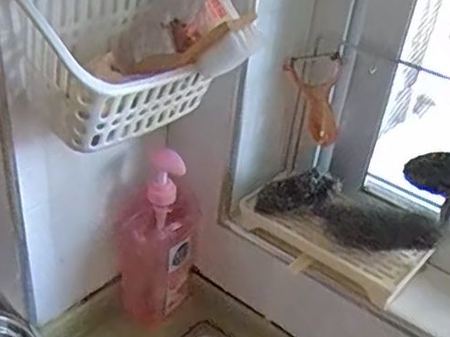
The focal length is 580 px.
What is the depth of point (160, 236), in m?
0.747
